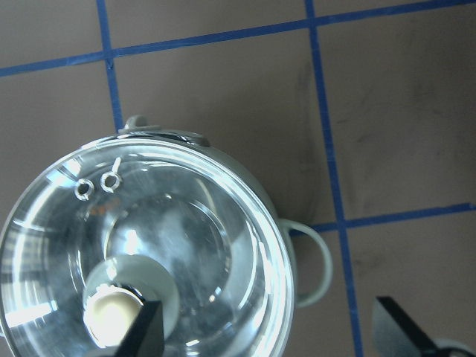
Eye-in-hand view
What's the planar correction from the current tool axis to the lid? Answer: The offset is 95mm to the left and 23mm up.
Would the lid remain out ahead of the end effector after it moves 100mm forward? True or false? Answer: true
